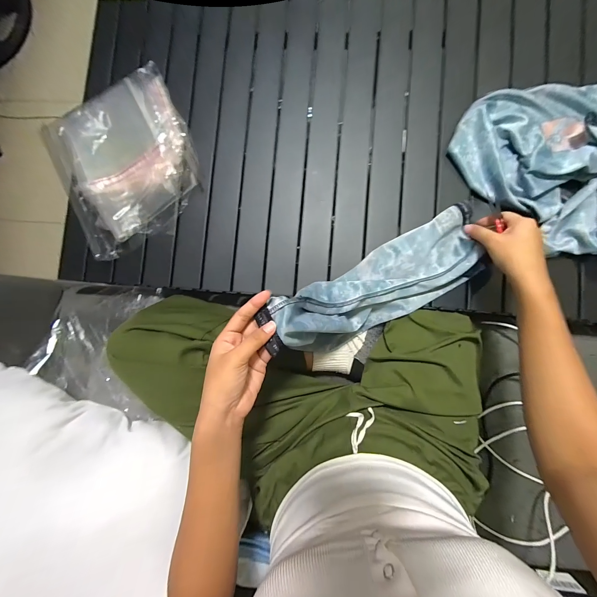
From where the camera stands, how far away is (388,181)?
1.486 ft

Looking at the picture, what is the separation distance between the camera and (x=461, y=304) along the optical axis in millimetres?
428

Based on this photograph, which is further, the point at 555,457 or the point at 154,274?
the point at 154,274

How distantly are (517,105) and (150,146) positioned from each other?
0.65 meters

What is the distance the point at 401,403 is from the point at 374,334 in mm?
125

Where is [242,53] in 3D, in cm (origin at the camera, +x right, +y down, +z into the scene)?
(-11.1, -48.3, 49.9)

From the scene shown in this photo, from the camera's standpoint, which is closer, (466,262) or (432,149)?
(466,262)

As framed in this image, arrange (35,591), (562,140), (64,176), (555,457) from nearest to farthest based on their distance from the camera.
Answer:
(555,457) < (35,591) < (562,140) < (64,176)

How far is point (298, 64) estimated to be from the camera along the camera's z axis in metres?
0.48

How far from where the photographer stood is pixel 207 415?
0.831ft

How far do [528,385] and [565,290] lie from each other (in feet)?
0.78

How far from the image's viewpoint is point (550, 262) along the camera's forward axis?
43.7 cm

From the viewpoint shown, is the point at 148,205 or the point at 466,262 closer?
the point at 466,262

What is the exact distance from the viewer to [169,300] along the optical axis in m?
0.45

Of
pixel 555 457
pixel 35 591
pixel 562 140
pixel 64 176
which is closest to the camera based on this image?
pixel 555 457

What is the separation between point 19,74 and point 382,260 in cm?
162.7

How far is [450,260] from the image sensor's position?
1.373 feet

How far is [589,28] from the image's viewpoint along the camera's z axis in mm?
448

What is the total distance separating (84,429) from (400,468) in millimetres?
444

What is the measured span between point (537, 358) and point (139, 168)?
2.256 feet

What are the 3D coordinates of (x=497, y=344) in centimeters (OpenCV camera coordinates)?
(36.9, 8.5, 46.8)

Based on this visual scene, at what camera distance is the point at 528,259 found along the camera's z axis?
0.33m

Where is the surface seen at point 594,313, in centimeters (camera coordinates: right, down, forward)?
(49.9, 2.6, 42.6)
